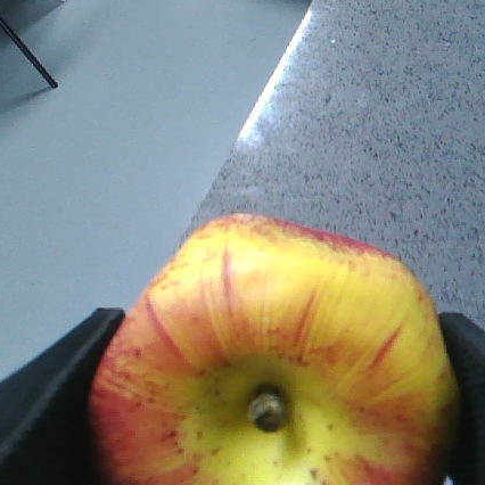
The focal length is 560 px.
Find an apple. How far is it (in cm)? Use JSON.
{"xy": [277, 370], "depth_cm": 9.2}
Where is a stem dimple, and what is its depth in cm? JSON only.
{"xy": [266, 408], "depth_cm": 9.4}
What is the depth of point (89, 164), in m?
1.549
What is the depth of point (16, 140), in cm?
160.2
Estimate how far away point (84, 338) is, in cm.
10.0
